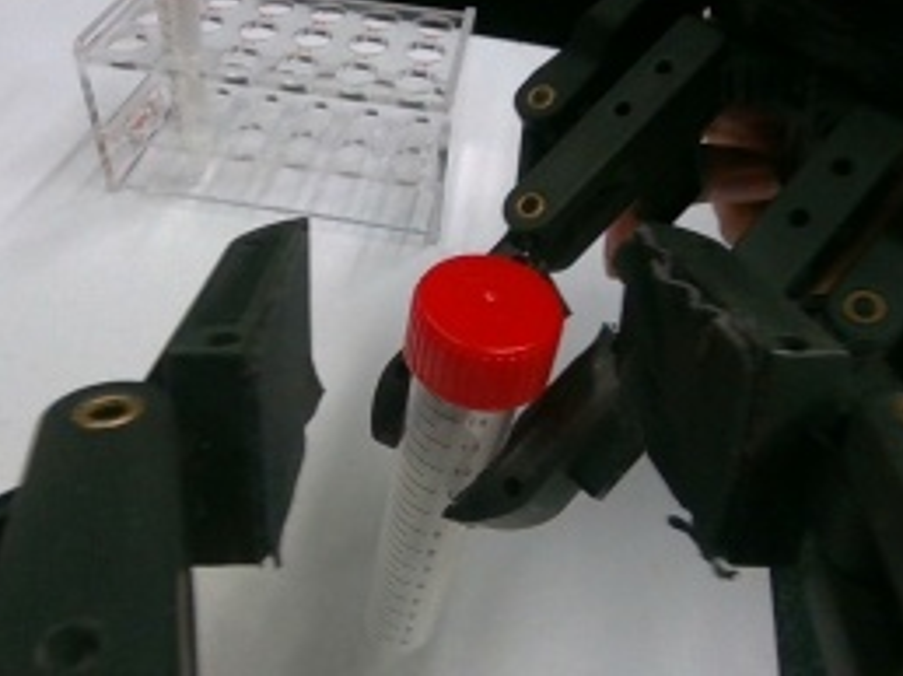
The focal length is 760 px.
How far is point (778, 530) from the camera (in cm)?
7.3
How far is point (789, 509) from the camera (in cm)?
7.3
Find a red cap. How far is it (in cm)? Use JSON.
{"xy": [488, 306], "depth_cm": 10.3}
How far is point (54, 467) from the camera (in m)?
0.062
